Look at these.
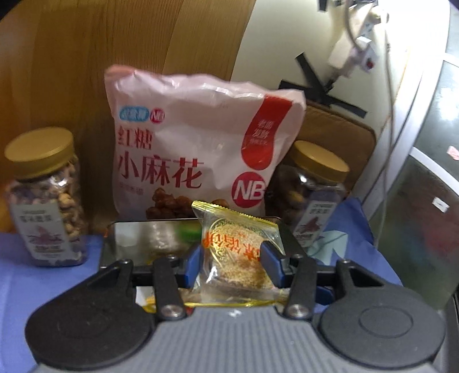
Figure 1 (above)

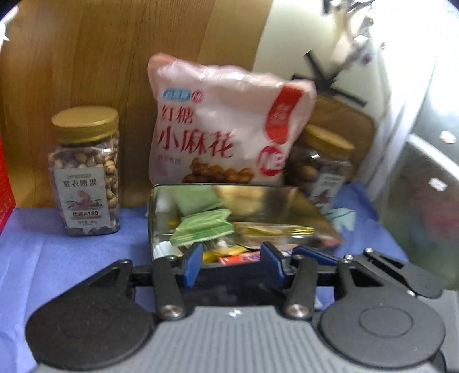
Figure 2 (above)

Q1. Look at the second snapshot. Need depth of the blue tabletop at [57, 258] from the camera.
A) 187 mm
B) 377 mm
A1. A

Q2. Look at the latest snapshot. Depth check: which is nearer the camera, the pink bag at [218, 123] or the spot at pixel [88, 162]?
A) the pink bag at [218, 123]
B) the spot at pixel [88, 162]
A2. B

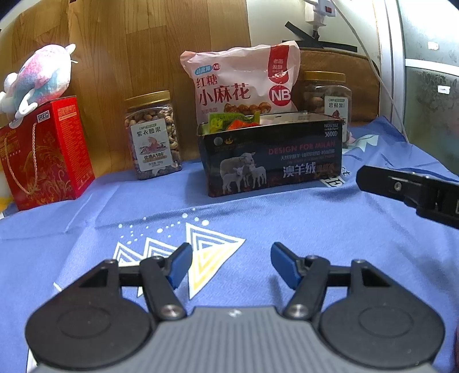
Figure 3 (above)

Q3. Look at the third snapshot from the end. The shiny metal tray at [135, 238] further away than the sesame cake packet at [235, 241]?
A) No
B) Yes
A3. B

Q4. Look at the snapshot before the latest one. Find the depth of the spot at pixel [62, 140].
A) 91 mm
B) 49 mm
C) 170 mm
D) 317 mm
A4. C

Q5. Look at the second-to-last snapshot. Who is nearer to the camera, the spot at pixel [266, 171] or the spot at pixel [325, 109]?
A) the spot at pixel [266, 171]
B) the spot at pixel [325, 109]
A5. A

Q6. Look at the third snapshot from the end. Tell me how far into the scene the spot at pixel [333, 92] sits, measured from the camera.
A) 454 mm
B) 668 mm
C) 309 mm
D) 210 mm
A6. C

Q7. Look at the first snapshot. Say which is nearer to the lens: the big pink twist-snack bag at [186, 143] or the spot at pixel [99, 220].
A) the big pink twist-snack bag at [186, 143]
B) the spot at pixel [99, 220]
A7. A

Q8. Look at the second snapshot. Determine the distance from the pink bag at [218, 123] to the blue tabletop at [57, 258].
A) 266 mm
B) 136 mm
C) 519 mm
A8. A

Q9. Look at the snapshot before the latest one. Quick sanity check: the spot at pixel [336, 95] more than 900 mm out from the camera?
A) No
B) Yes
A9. A

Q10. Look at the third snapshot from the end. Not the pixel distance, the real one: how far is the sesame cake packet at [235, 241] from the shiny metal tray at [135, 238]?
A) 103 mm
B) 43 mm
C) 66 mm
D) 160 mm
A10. A

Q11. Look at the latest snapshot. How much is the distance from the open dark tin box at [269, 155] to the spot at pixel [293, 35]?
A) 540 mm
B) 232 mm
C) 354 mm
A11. C

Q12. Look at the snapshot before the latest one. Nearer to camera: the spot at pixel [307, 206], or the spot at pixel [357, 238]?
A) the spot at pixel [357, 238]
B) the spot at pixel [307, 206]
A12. B

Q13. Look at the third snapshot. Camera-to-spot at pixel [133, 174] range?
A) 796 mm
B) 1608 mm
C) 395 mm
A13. C

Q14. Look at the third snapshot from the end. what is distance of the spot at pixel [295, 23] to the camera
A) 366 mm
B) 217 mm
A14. B

